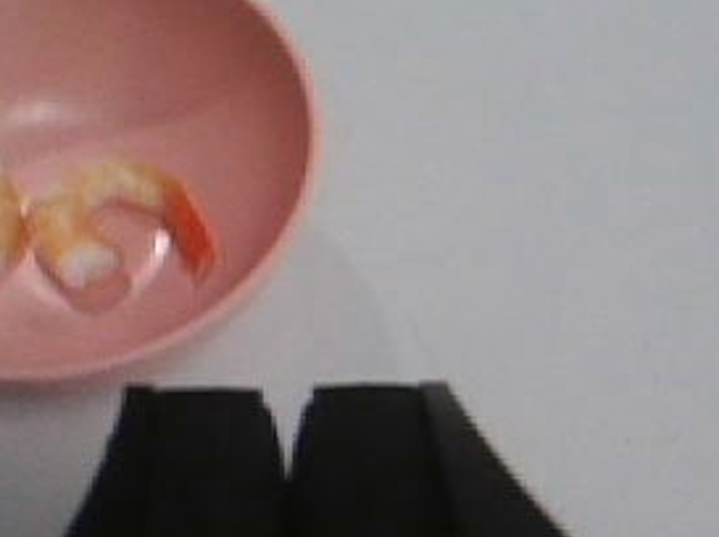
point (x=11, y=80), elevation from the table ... 2.4cm
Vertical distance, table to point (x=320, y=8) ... 0.0cm
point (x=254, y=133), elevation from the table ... 3.1cm
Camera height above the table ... 32.4cm
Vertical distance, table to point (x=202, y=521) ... 23.1cm
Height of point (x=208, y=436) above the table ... 22.3cm
